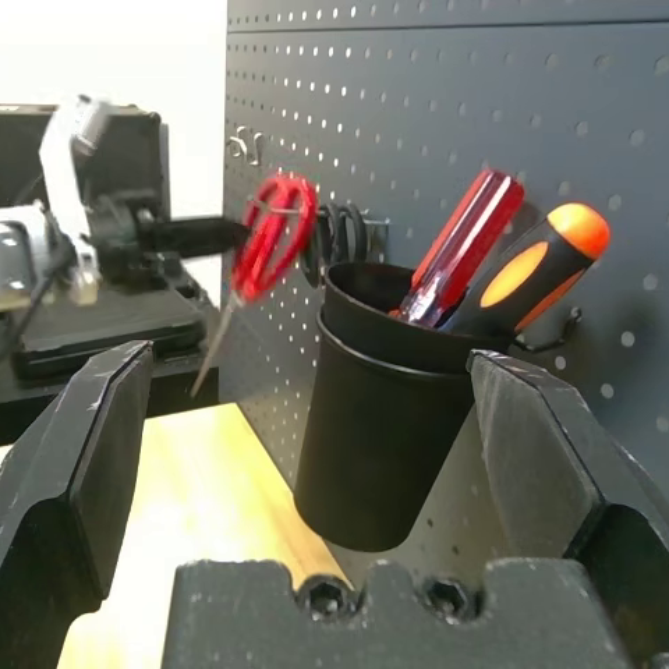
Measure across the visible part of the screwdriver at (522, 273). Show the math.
Real size ~ 2.4 cm
Edge pixels: (503, 254), (551, 302)
Apparent size = sqrt((551 - 503)**2 + (302 - 254)**2) = 68 px
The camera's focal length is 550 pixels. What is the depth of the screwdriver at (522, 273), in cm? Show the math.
Distance from the camera = focal length * real size / apparent size = 550 * 2.4 / 68 = 19.4 cm
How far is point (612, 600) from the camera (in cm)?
7.7
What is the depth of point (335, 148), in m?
0.40
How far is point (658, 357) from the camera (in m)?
0.21
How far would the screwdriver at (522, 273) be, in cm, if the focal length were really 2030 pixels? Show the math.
Distance from the camera = focal length * real size / apparent size = 2030 * 2.4 / 68 = 71.6 cm
